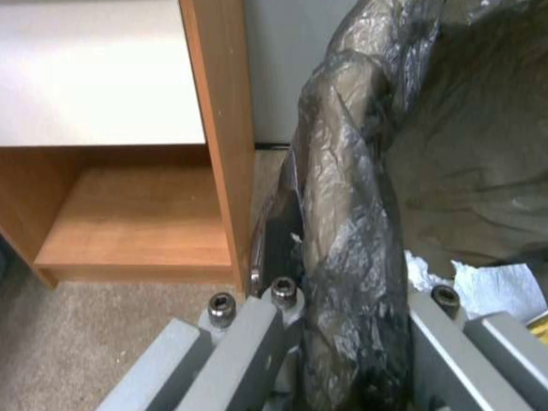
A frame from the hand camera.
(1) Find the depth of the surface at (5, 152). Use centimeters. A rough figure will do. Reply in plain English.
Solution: 46 cm, roughly.
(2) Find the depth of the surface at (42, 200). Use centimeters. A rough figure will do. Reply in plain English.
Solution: 55 cm, roughly.
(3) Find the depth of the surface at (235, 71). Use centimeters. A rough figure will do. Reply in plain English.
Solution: 48 cm, roughly.
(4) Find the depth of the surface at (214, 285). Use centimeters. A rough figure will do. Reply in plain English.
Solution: 59 cm, roughly.
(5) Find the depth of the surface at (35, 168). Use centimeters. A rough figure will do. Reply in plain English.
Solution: 53 cm, roughly.
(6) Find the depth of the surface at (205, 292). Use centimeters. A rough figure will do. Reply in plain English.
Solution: 59 cm, roughly.
